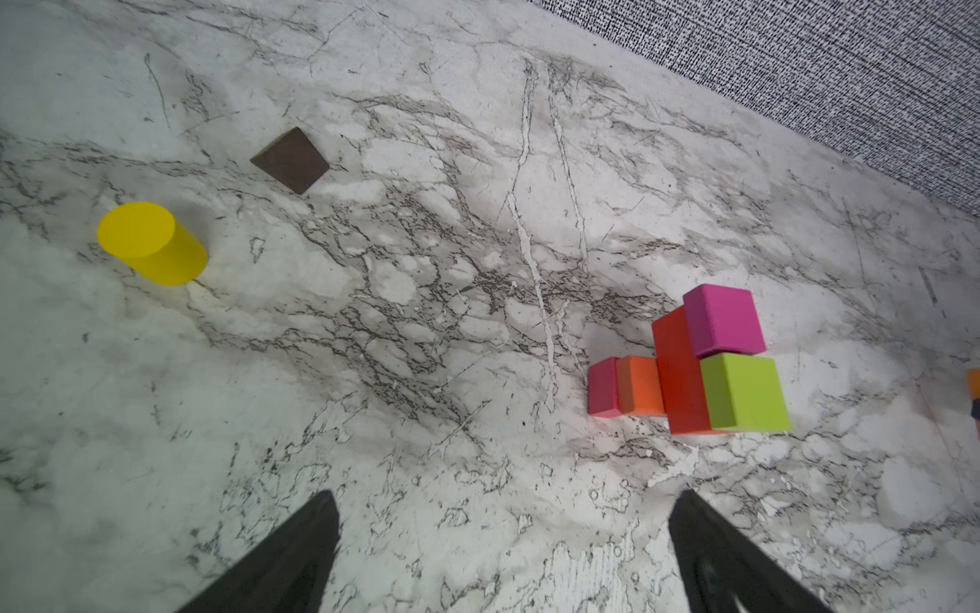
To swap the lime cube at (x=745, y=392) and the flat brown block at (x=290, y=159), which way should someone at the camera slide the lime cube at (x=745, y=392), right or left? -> left
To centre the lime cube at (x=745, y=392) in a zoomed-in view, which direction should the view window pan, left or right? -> right
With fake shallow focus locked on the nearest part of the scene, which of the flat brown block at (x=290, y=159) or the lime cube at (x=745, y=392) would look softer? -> the flat brown block
